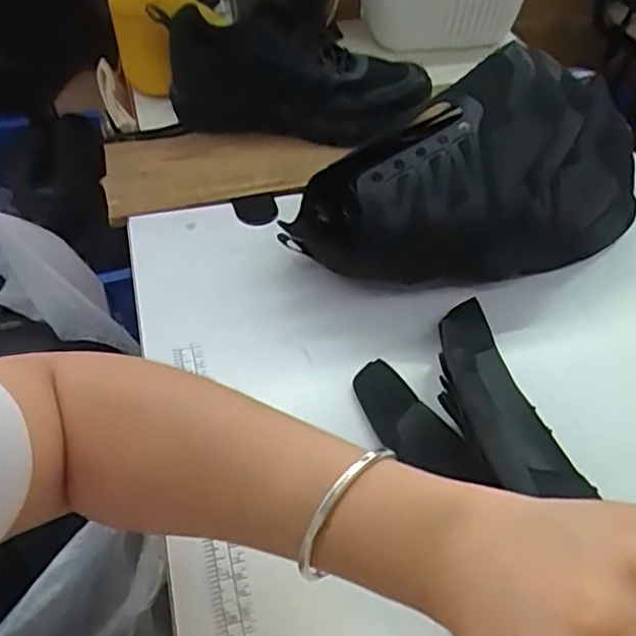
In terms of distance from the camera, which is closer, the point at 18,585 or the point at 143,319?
the point at 18,585

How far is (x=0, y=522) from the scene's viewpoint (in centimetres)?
26.2

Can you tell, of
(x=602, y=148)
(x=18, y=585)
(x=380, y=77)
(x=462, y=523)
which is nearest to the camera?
(x=462, y=523)

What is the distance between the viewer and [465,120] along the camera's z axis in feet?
1.578

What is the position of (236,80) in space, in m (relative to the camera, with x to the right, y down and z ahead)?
(-0.082, -0.238, 0.645)

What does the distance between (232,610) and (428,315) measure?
0.836 feet

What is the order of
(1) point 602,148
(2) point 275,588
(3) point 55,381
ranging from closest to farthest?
(3) point 55,381 → (2) point 275,588 → (1) point 602,148

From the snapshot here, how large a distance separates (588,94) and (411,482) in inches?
15.21

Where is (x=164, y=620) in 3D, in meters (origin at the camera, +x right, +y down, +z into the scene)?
(-0.124, 0.243, 0.523)

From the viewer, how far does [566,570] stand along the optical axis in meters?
0.185

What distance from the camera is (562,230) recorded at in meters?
0.518

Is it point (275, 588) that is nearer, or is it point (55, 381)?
point (55, 381)

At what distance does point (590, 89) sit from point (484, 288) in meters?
0.182

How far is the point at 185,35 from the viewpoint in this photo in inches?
23.28

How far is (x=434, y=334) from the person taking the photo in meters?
0.505

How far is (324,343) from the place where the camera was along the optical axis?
0.503 m

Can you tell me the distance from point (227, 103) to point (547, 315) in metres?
0.388

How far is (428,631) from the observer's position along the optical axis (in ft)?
1.198

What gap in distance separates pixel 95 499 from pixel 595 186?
0.447m

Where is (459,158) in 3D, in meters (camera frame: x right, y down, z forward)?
(0.102, -0.116, 0.467)

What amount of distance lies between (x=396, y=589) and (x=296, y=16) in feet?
1.917

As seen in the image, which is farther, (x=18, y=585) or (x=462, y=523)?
(x=18, y=585)

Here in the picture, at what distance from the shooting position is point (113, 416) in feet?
0.966
